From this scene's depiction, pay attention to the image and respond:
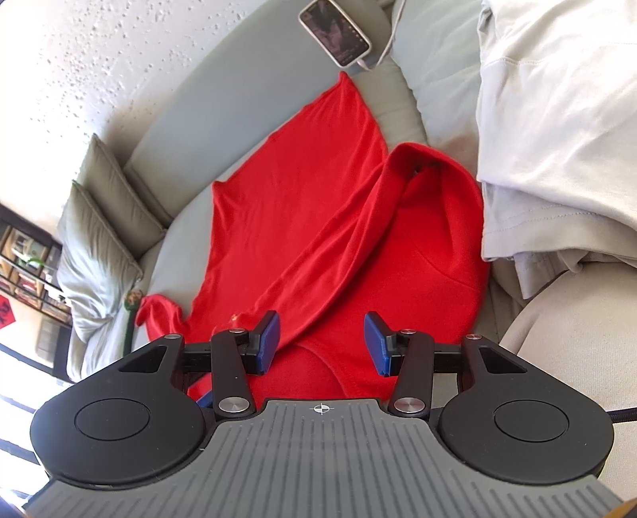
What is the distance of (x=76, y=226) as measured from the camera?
0.790m

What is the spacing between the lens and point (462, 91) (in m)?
0.241

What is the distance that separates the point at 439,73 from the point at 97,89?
100.9 cm

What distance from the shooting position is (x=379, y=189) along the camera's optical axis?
24.4 centimetres

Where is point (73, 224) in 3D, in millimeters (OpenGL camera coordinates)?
(-928, 105, -795)

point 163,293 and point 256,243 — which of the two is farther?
point 163,293

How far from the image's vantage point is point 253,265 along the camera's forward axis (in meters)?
0.405

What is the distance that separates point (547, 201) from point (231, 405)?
154 millimetres

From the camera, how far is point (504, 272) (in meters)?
0.183

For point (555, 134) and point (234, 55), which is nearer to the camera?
point (555, 134)

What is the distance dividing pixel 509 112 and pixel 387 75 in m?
0.357

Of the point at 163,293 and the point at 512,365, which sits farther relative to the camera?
the point at 163,293

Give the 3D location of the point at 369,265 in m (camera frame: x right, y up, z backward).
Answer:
(0.035, -0.010, -0.245)

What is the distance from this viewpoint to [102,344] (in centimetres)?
93.9

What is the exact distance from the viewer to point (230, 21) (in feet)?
1.804

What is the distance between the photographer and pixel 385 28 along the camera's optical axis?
0.437m

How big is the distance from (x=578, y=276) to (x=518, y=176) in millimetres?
63
